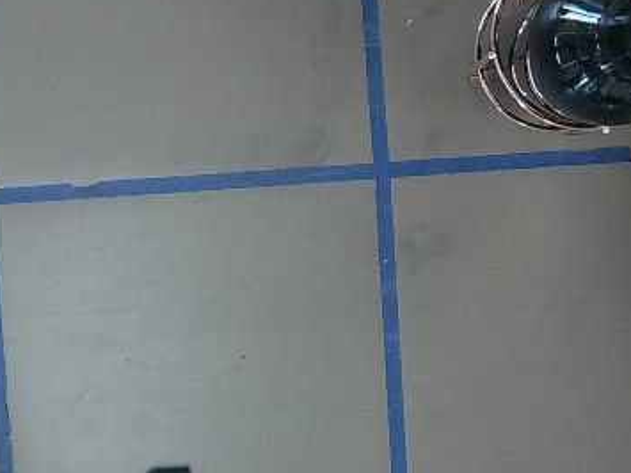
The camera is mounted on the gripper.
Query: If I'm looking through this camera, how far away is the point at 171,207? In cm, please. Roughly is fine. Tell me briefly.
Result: Looks like 51 cm.
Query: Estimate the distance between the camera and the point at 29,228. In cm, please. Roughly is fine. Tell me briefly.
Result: It's 52 cm away.
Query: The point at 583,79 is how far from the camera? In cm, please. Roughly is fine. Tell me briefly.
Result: Approximately 32 cm.
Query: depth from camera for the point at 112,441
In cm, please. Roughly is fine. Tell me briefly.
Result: 53 cm.
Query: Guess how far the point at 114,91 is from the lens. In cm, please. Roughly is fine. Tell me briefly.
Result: It's roughly 51 cm from the lens.
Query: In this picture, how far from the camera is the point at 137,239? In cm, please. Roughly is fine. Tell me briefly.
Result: That's 52 cm.
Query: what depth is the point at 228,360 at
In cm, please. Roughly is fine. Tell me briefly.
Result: 52 cm or so.
